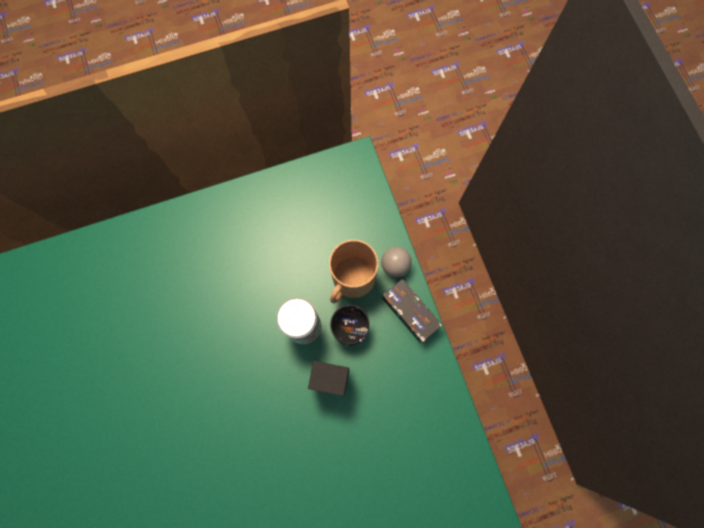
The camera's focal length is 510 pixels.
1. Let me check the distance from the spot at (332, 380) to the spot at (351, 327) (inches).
6 in
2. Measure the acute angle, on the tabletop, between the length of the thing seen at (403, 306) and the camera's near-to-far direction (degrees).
37°
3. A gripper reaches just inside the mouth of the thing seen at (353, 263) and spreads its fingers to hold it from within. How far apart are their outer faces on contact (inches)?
3 in
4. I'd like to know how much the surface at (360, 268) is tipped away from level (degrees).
0°
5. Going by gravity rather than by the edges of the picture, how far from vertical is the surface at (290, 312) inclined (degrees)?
90°
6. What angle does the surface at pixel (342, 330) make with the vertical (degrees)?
90°
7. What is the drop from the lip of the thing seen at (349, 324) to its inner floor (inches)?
2 in
